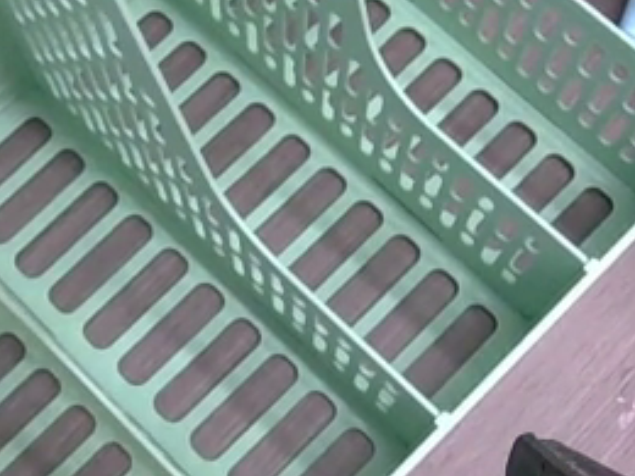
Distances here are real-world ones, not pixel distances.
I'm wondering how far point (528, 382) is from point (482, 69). 15.2 cm
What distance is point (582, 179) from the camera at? 46.1 cm
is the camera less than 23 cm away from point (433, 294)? nope
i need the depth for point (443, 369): 43.4 cm
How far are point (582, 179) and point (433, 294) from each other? 8.9 cm
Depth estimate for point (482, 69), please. 47.6 cm
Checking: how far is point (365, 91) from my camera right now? 39.5 cm
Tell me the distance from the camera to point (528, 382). 43.4 cm
